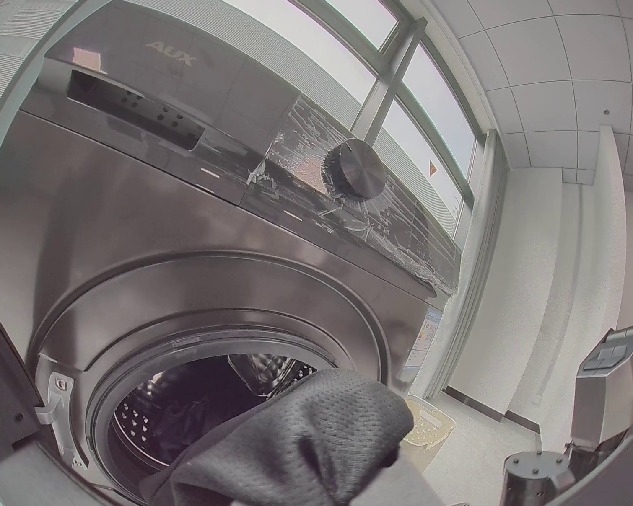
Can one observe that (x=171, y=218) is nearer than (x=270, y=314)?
Yes

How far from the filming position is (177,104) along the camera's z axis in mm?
116

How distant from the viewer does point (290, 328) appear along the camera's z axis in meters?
0.199

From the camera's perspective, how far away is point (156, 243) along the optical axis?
5.19 inches

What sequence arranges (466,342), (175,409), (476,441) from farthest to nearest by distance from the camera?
(466,342) > (476,441) > (175,409)

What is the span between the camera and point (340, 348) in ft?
0.771

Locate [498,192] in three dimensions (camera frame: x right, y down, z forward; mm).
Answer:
(1937, -697, 1854)

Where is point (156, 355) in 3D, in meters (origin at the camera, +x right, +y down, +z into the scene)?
(-0.127, 0.077, 0.137)

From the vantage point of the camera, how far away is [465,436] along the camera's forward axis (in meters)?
1.025

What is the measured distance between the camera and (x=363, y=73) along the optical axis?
1.082 meters

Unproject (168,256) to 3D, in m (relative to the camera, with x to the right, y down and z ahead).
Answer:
(-0.105, 0.001, 0.138)

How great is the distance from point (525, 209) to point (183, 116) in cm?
302.3

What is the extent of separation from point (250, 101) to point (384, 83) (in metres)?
1.381

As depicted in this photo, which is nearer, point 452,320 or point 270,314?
point 270,314

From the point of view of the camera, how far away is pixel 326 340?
0.730 feet

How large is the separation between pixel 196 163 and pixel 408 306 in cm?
28.7

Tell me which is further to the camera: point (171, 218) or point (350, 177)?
point (350, 177)

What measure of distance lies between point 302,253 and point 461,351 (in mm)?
2505

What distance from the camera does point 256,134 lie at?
0.485ft

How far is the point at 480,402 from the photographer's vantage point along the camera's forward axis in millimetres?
1538

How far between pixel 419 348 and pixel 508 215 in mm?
2658

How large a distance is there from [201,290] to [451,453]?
1.607 metres

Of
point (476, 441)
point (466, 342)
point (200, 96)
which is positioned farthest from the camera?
point (466, 342)
